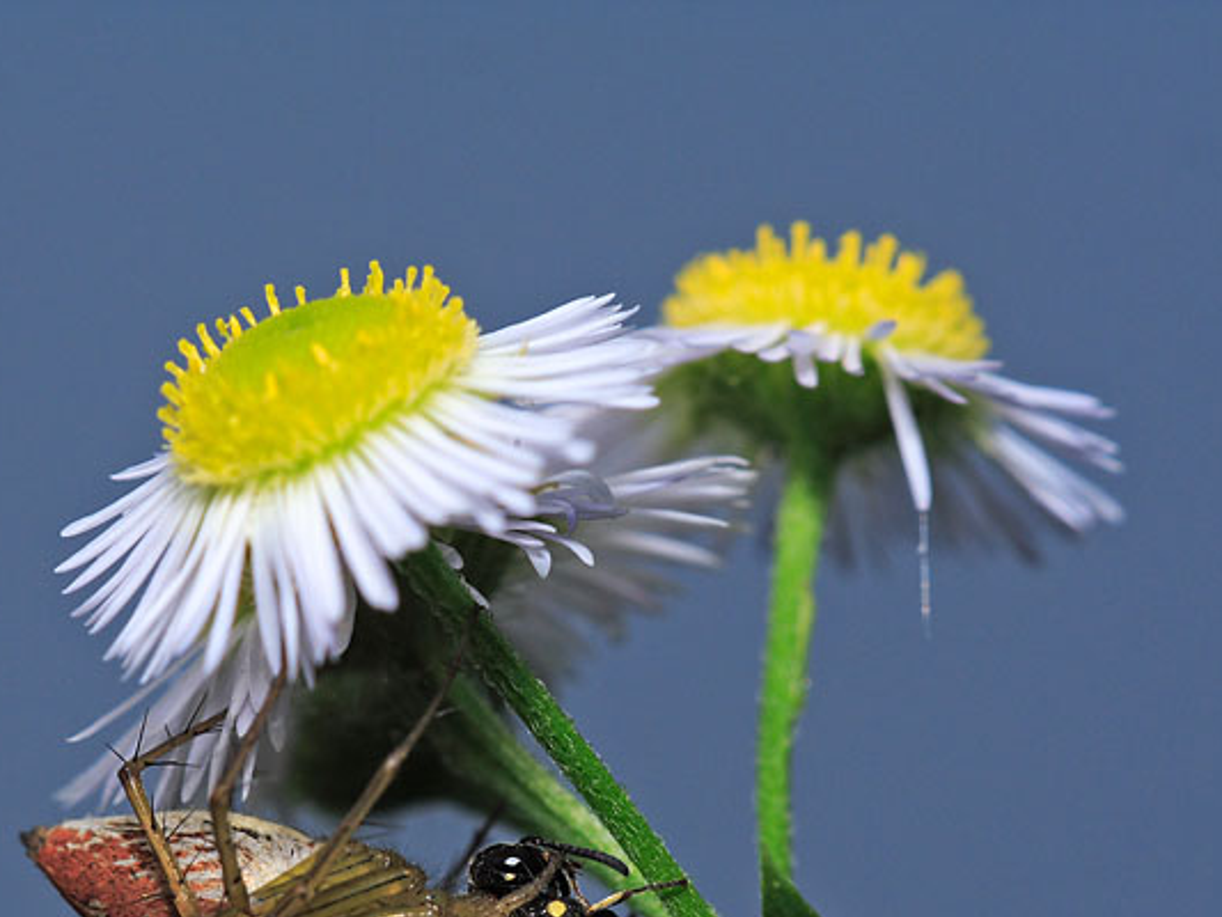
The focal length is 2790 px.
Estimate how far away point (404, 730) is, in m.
0.080
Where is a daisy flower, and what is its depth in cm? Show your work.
Location: (335, 471)
Edges: (88, 622), (611, 301)
Span in the image = √((611 - 88)² + (622 - 301)²) = 614 px
Real span ≈ 1.5 cm
Depth = focal length × real span / span in the image = 2790 × 1.5 / 614 = 6.8 cm
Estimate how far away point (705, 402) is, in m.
0.088
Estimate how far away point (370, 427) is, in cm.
7.0
